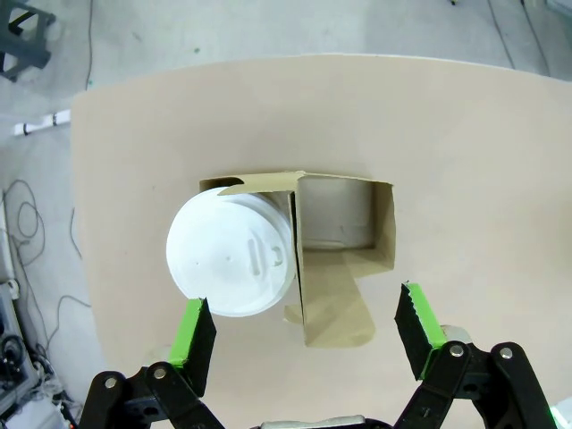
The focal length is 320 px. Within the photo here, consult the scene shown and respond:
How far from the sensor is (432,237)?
1.248 feet

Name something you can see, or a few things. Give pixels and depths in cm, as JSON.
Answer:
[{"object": "carrier", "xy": [357, 269], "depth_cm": 33.6}]

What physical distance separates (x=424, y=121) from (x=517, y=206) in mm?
185

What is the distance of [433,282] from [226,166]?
0.301 meters

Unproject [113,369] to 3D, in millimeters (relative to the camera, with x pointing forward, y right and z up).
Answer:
(415, -266, -233)

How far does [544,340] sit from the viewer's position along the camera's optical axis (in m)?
0.390

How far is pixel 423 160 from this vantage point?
0.371m

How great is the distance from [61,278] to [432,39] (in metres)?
2.101

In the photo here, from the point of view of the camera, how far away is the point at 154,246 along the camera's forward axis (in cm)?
39.3

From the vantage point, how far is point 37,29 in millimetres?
1107

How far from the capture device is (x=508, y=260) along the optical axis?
37.9 centimetres

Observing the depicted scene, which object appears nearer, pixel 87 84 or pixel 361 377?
pixel 361 377

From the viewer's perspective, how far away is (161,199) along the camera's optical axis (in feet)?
1.270

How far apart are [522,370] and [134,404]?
4.79 inches

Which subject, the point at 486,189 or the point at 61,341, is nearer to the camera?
the point at 486,189

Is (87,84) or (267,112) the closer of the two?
(267,112)

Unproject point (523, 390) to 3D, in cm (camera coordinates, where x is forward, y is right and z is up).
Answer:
(6.5, 6.8, -4.9)

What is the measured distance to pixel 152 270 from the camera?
1.300ft
